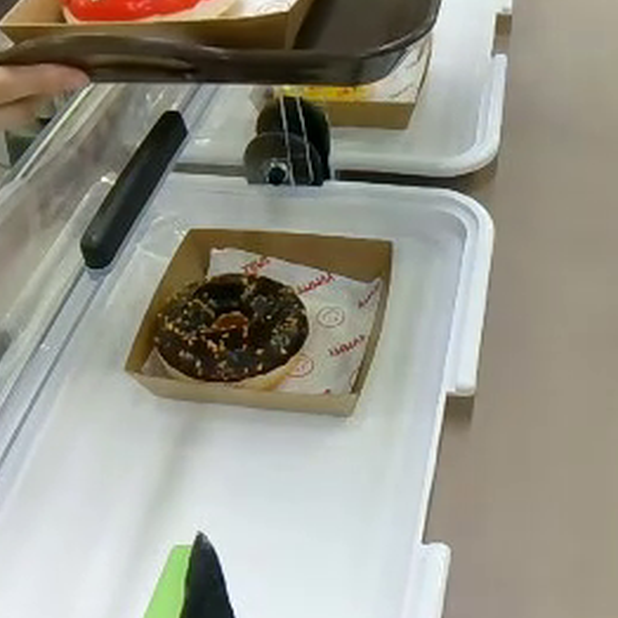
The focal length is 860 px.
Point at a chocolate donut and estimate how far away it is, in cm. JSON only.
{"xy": [229, 329], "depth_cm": 51.1}
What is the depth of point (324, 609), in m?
0.40
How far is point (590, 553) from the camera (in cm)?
42.5
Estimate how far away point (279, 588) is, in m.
0.41
